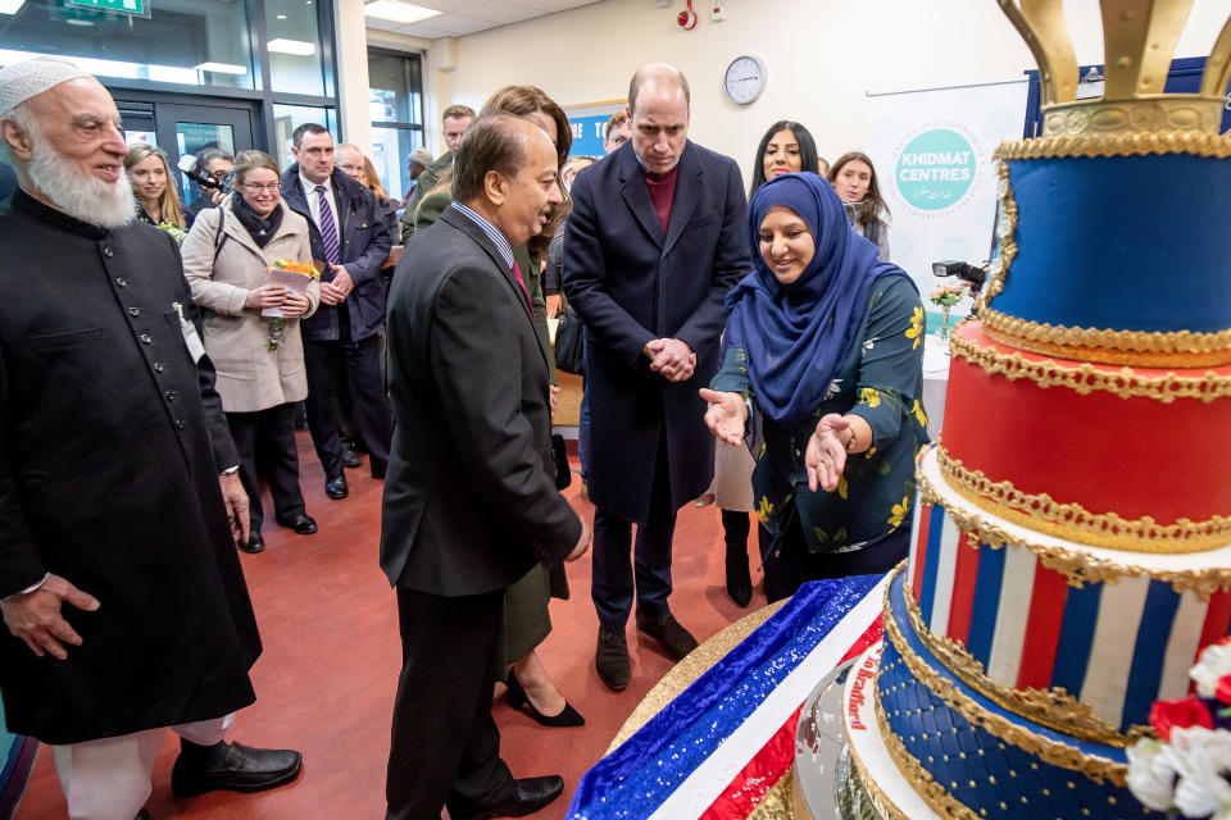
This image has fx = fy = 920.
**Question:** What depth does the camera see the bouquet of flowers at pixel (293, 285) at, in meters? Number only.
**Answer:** 3.87

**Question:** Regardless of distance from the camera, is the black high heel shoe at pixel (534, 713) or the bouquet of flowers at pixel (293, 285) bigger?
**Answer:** bouquet of flowers

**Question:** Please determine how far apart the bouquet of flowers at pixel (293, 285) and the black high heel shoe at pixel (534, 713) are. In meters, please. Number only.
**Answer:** 2.13

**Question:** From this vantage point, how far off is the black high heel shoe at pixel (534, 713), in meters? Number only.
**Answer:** 2.78

